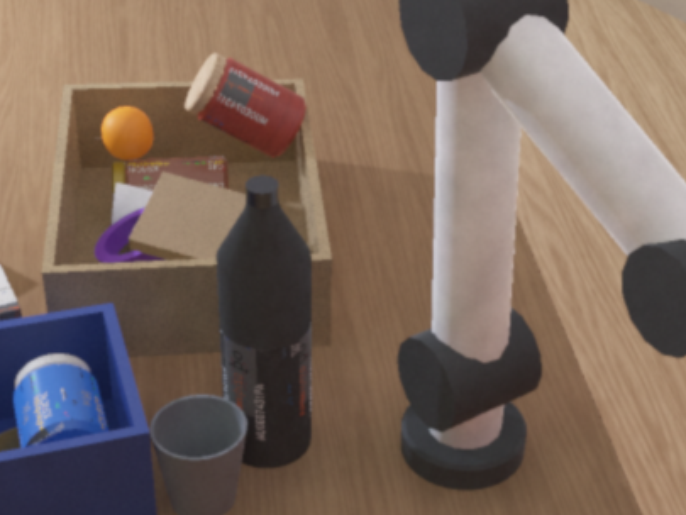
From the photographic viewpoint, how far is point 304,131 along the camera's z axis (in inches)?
68.17

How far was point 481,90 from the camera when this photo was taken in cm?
118.2

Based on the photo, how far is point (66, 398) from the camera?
1.332 metres

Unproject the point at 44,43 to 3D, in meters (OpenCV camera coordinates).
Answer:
(-0.444, -0.320, 2.160)

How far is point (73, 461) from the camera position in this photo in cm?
128.8

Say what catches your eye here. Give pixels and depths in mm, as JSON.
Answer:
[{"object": "jar", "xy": [246, 105], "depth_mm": 1702}, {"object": "cup", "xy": [200, 436], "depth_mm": 1393}]

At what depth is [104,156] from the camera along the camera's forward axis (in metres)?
1.866

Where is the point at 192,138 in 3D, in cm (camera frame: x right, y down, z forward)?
(-19.5, -15.5, 186.2)

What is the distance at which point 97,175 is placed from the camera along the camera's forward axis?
186.0 centimetres

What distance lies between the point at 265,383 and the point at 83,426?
0.564ft

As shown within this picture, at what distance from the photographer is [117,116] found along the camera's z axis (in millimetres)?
1731

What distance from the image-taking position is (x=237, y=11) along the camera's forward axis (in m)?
2.264

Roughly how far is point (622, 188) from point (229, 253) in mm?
375
